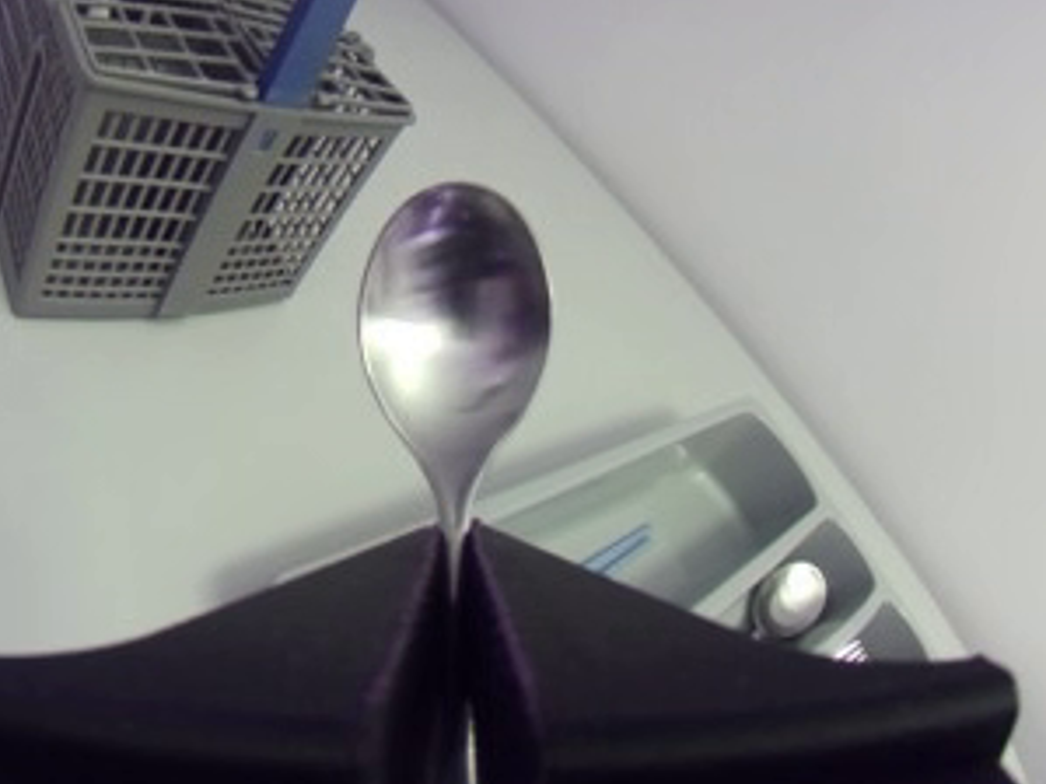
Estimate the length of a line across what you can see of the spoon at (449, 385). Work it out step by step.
Real span: about 2.2 cm
Endpoints: (372, 385), (536, 385)
Span in the image = 536 - 372 = 164 px
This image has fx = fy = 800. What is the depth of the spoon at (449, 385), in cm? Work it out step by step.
Depth = focal length * real span / span in the image = 800 * 2.2 / 164 = 10.7 cm
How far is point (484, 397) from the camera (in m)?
0.106
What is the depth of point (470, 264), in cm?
10.8
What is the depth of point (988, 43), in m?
0.532
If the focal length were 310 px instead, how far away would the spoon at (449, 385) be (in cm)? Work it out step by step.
Depth = focal length * real span / span in the image = 310 * 2.2 / 164 = 4.2 cm
